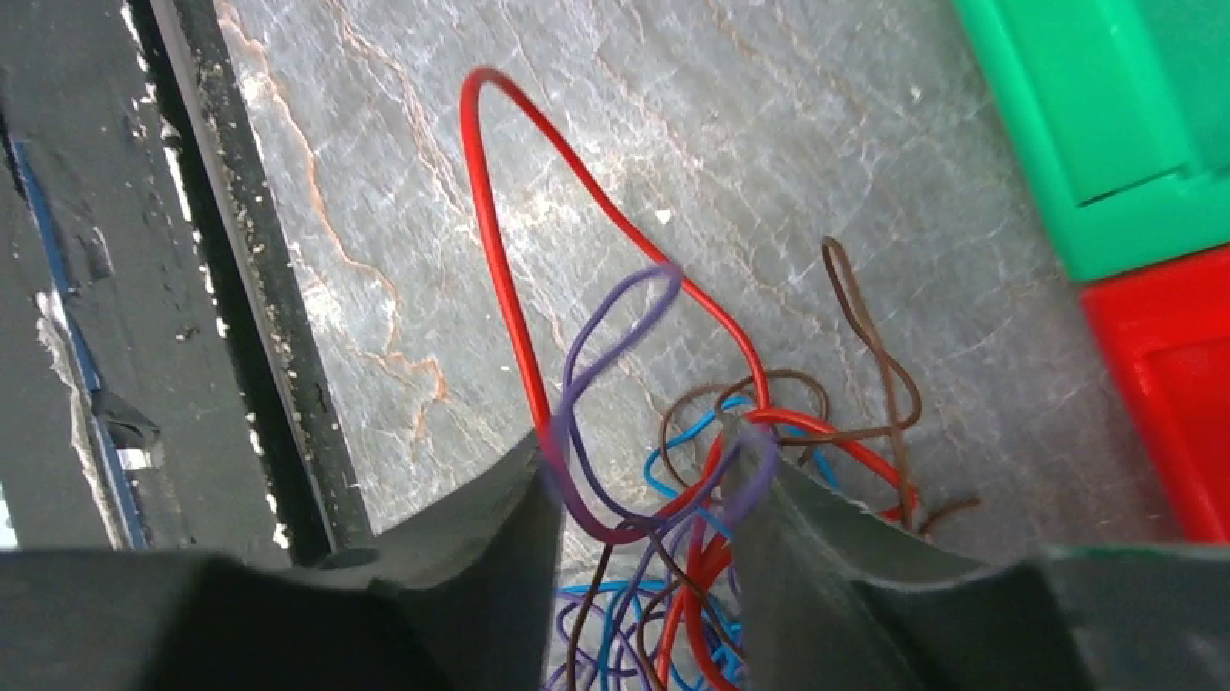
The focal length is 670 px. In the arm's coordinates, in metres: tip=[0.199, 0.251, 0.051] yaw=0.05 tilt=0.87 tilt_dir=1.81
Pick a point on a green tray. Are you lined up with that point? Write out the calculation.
Green tray: pixel (1145, 73)
Spot straight below the gripper: (679, 408)
Offset right in the picture ≈ 0.098 m
Offset up in the picture ≈ 0.070 m
Picture right, in the arm's axes = (cos(yaw), sin(yaw)) = (cos(0.05), sin(0.05)) = (0.999, 0.050)
Picture up, in the arm's axes = (-sin(yaw), cos(yaw)) = (-0.050, 0.999)
Move = offset right × picture right + offset up × picture up = 0.098 × (0.999, 0.050) + 0.070 × (-0.050, 0.999) = (0.094, 0.075) m
New position = tip + move = (0.199, 0.251) + (0.094, 0.075) = (0.293, 0.326) m
Length of the move = √(0.094² + 0.075²) = 0.120 m
Lined up (within 0.02 m)? 0.120 ≥ 0.02, so no
